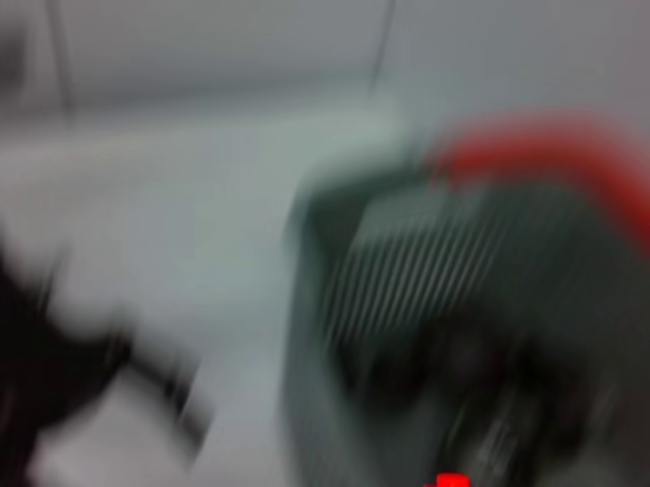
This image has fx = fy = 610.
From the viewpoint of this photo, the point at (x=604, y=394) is 18.9 inches away.
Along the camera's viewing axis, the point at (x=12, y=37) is 24.0 inches out.
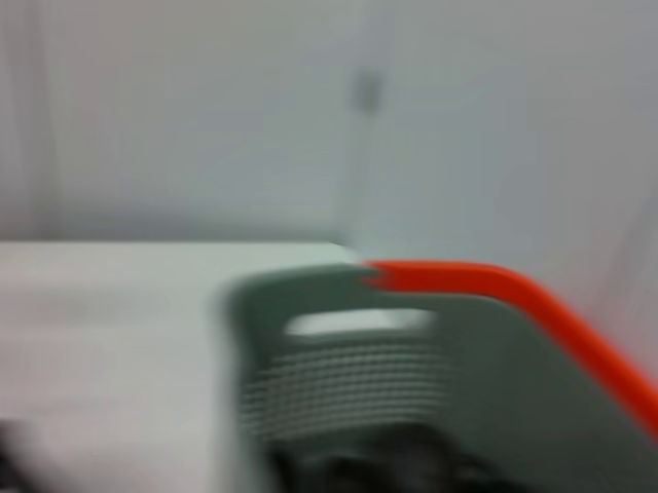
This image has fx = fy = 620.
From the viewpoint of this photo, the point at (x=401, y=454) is 19.7 inches away.
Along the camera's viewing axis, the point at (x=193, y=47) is 25.8 inches out.
